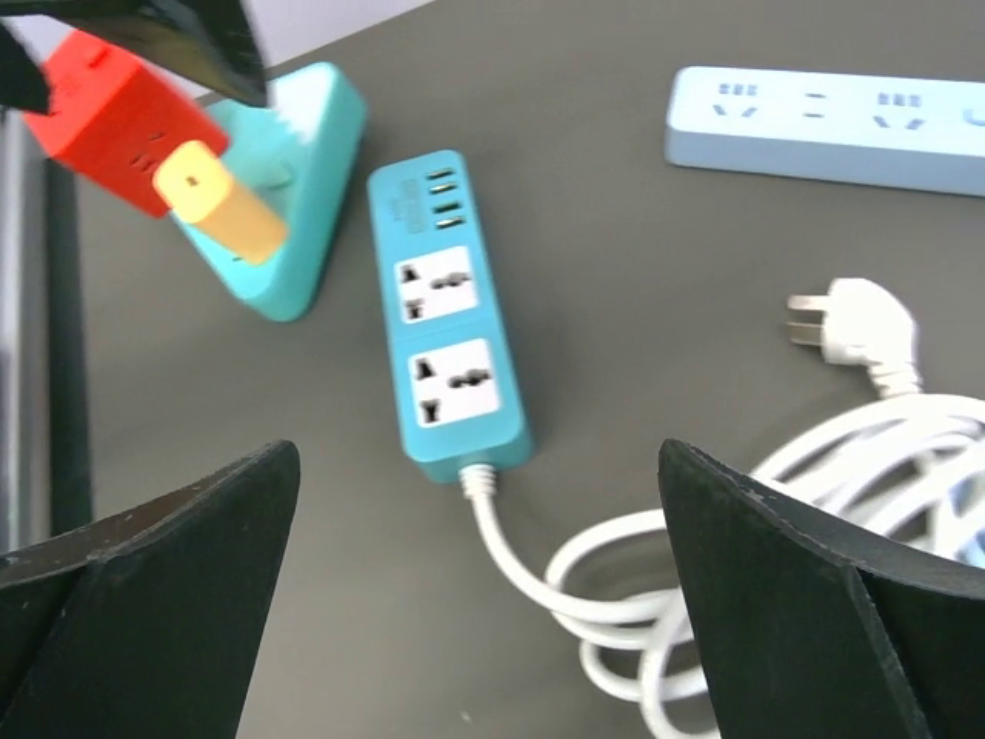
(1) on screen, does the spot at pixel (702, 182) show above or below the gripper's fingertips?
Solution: Above
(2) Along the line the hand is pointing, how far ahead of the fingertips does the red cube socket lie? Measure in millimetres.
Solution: 185 millimetres
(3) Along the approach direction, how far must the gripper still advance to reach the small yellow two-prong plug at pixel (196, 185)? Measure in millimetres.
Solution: 145 millimetres
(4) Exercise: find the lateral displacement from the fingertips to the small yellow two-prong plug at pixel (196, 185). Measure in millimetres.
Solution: Left by 122 millimetres
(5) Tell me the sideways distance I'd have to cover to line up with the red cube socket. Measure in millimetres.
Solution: Left by 167 millimetres
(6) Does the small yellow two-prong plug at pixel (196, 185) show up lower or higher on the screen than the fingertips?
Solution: Higher
